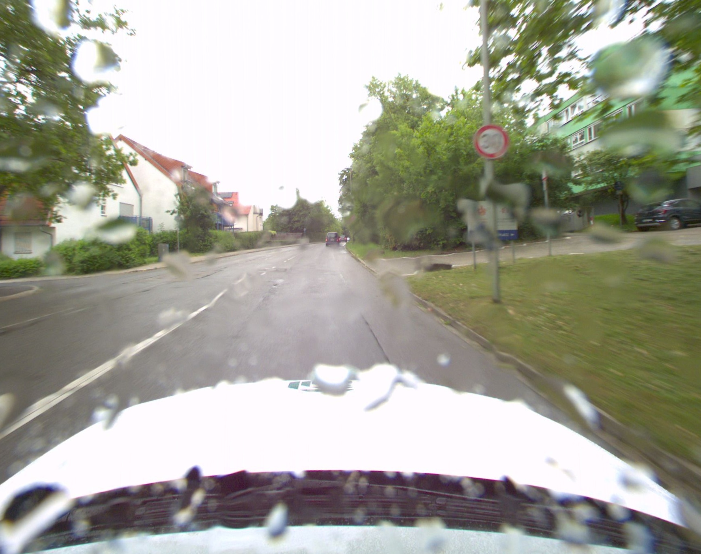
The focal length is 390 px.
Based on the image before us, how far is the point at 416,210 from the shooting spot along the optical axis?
22.6m

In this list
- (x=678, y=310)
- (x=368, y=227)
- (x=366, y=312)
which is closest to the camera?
(x=678, y=310)

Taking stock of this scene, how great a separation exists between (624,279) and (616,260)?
3.20 m

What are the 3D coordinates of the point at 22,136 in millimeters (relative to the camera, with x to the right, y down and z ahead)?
(-9649, -4049, 10310)

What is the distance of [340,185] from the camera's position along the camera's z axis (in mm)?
68808

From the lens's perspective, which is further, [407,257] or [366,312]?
[407,257]

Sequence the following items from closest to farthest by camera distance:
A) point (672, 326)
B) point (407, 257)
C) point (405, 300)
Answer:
point (672, 326) → point (405, 300) → point (407, 257)

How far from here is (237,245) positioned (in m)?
39.4

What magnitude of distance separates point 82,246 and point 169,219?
601 inches

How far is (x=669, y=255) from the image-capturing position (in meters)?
11.3

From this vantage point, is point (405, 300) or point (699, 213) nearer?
point (405, 300)

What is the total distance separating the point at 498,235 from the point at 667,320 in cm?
728

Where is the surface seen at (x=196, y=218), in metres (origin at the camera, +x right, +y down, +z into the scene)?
(-13.46, -4.96, 32.59)

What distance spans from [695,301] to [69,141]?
1536cm

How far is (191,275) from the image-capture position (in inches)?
609

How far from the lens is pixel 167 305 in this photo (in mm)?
8253

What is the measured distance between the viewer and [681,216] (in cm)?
2197

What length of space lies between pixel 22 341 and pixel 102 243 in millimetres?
17810

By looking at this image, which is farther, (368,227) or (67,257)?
(368,227)

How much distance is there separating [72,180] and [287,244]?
5125 cm

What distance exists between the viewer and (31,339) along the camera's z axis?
220 inches

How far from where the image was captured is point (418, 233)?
71.2 feet

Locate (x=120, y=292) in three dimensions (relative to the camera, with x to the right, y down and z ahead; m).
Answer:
(-6.60, 0.44, 10.79)
